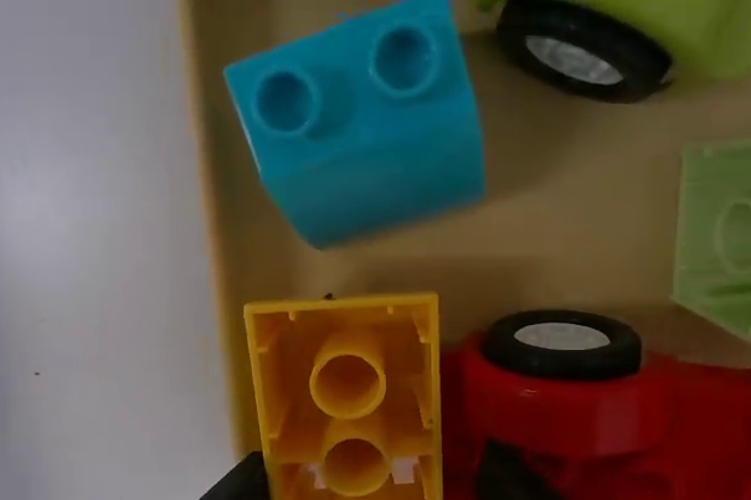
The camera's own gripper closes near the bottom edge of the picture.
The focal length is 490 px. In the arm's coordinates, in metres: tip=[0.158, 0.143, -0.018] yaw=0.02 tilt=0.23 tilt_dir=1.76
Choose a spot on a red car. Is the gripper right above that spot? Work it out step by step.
Red car: at (590, 427)
Where the gripper would land: (379, 475)
Gap right in the picture: about 0.033 m
Gap up in the picture: about 0.018 m
Picture right, in the arm's axes = (cos(yaw), sin(yaw)) = (cos(0.02), sin(0.02)) = (1.000, 0.020)
Picture up, in the arm's axes = (-sin(yaw), cos(yaw)) = (-0.020, 1.000)
Move = gap right * picture right + gap up * picture up = 0.033 * (1.000, 0.020) + 0.018 * (-0.020, 1.000) = (0.033, 0.019) m
Goal = tip + move = (0.158, 0.143) + (0.033, 0.019) = (0.191, 0.162) m
Distance to move = sqrt(0.033^2 + 0.019^2) = 0.038 m
Lined up (within 0.02 m)? 0.038 >= 0.02, so no
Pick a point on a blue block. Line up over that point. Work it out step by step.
Blue block: at (366, 145)
Where the gripper would land: (379, 475)
Gap right in the picture: about -0.001 m
Gap up in the picture: about 0.061 m
Picture right, in the arm's axes = (cos(yaw), sin(yaw)) = (cos(0.02), sin(0.02)) = (1.000, 0.020)
Picture up, in the arm's axes = (-sin(yaw), cos(yaw)) = (-0.020, 1.000)
Move = gap right * picture right + gap up * picture up = -0.001 * (1.000, 0.020) + 0.061 * (-0.020, 1.000) = (-0.002, 0.061) m
Goal = tip + move = (0.158, 0.143) + (-0.002, 0.061) = (0.156, 0.204) m
Distance to move = sqrt((-0.002)^2 + 0.061^2) = 0.061 m
Lined up before the move (within 0.02 m)? 0.061 >= 0.02, so no
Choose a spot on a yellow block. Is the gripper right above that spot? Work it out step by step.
Yellow block: at (391, 432)
Where the gripper would land: (379, 475)
Gap right in the picture: about 0.002 m
Gap up in the picture: about 0.014 m
Picture right, in the arm's axes = (cos(yaw), sin(yaw)) = (cos(0.02), sin(0.02)) = (1.000, 0.020)
Picture up, in the arm's axes = (-sin(yaw), cos(yaw)) = (-0.020, 1.000)
Move = gap right * picture right + gap up * picture up = 0.002 * (1.000, 0.020) + 0.014 * (-0.020, 1.000) = (0.002, 0.014) m
Goal = tip + move = (0.158, 0.143) + (0.002, 0.014) = (0.160, 0.157) m
Distance to move = sqrt(0.002^2 + 0.014^2) = 0.014 m
Lined up (within 0.02 m)? 0.014 < 0.02, so yes
